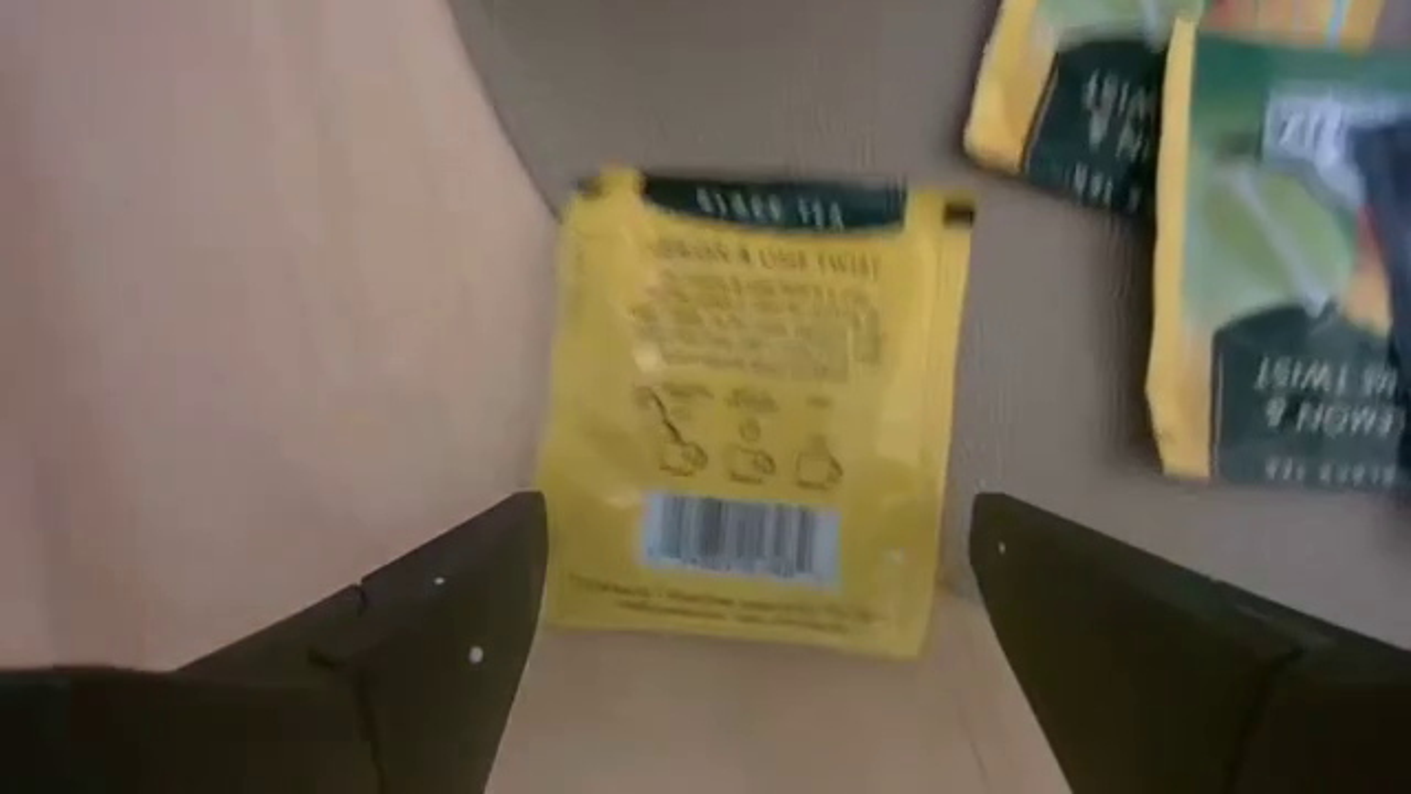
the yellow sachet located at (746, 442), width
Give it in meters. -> 0.064 meters.
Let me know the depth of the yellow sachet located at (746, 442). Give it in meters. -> 0.113 meters.
